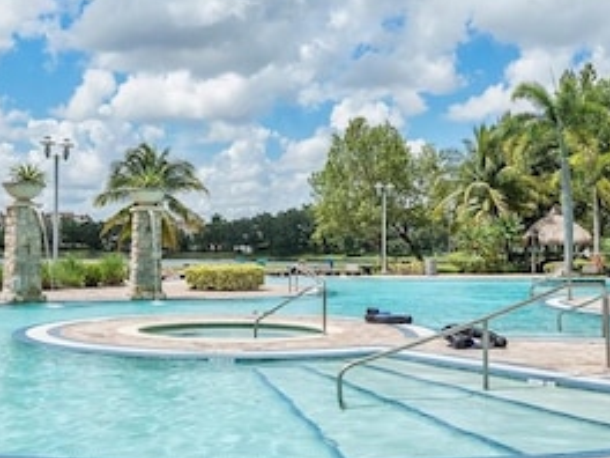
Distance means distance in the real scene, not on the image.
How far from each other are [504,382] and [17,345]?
25.0 ft

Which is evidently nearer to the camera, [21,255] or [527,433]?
[527,433]

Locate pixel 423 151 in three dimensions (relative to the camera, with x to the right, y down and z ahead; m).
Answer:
(6.39, -4.33, 45.31)

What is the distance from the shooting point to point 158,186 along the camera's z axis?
21.8 meters

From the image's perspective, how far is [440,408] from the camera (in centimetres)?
857

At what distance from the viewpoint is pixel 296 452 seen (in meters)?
7.05

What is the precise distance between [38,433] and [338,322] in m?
8.73

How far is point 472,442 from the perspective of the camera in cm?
725

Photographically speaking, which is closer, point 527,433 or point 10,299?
point 527,433

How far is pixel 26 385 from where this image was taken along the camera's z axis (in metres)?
9.79

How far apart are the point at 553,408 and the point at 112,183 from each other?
26312mm

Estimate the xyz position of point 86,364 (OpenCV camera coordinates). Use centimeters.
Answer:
(-308, 189, 1110)

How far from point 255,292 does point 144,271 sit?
4.03 m

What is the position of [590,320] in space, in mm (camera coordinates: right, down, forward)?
(6236, 1990, 18871)

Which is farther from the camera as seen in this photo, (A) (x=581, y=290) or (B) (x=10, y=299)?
(A) (x=581, y=290)

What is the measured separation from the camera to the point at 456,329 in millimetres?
8069

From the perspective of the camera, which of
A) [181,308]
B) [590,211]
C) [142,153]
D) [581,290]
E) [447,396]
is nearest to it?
[447,396]

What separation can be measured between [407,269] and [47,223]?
16405 millimetres

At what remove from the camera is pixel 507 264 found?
37.7 meters

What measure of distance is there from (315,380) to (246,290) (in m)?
16.3

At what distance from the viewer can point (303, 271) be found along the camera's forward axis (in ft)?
85.2

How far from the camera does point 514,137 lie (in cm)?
3988

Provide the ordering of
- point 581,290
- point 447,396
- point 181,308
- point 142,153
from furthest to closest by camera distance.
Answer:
point 142,153, point 581,290, point 181,308, point 447,396
